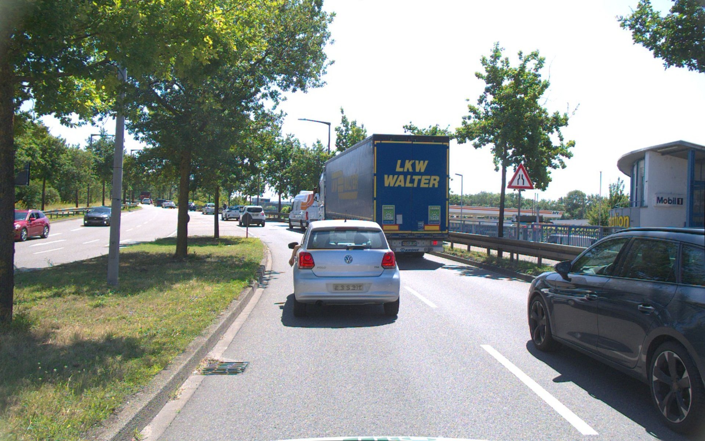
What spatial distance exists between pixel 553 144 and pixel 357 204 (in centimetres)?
723

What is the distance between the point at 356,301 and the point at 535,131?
11.3m

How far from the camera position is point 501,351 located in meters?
6.89

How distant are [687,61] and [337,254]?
6619 millimetres

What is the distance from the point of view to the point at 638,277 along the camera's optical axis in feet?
16.9

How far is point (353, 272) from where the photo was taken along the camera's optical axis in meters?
8.75

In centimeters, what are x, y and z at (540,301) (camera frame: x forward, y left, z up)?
(718, -221, -97)

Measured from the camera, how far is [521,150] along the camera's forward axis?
18538mm

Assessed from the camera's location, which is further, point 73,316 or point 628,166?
point 628,166

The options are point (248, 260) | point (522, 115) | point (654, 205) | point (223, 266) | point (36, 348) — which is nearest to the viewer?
point (36, 348)

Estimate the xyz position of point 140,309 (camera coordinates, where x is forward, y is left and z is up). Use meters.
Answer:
(8.71, 3.20, -1.30)

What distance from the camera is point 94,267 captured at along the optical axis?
1504cm

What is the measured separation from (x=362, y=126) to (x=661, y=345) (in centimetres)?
4020

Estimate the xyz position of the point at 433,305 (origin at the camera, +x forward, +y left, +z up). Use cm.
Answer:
(1036, -131, -148)

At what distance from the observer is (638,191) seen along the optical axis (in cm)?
3412

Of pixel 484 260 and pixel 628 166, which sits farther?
pixel 628 166

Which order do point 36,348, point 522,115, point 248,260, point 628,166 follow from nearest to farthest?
point 36,348
point 248,260
point 522,115
point 628,166

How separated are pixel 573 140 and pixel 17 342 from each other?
724 inches

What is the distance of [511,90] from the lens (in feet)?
58.7

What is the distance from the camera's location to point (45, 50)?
20.3 ft

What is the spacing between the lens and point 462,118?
2053cm

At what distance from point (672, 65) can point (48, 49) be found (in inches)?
344

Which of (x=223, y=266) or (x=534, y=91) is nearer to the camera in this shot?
(x=223, y=266)
